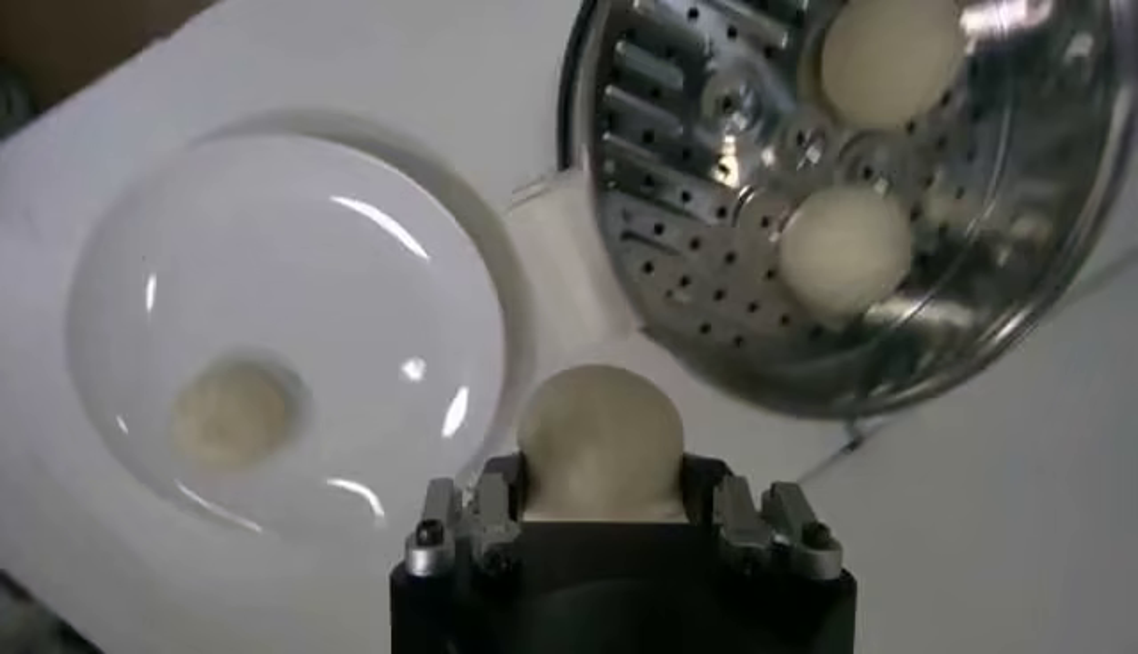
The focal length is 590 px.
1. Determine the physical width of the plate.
around 31.8 cm
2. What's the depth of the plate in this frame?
around 44.6 cm
